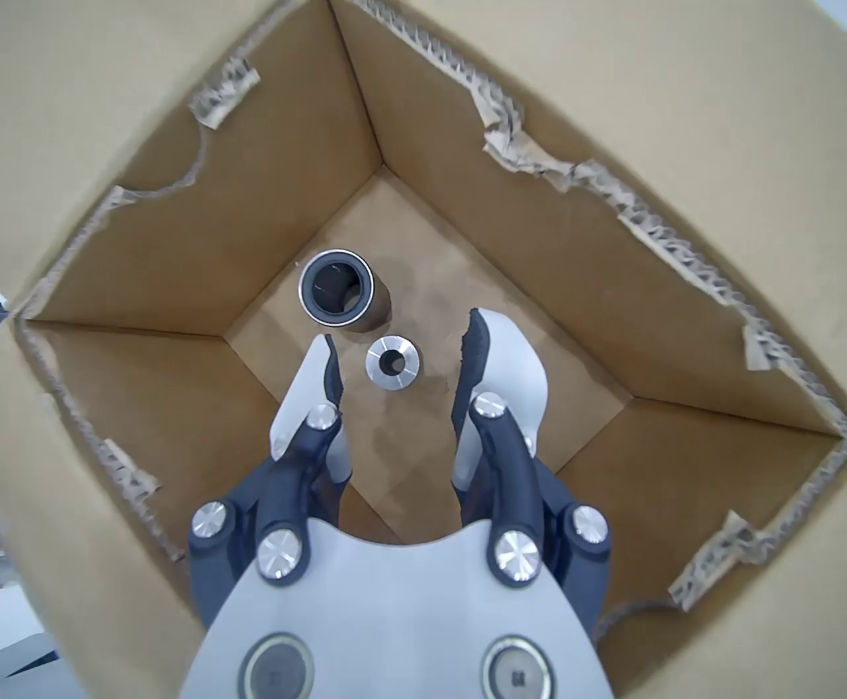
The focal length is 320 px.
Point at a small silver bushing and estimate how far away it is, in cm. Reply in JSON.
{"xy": [392, 363], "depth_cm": 22.9}
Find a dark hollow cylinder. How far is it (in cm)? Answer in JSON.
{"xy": [337, 294], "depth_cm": 23.1}
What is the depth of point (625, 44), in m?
0.10
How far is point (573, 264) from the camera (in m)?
0.17
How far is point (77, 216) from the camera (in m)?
0.14
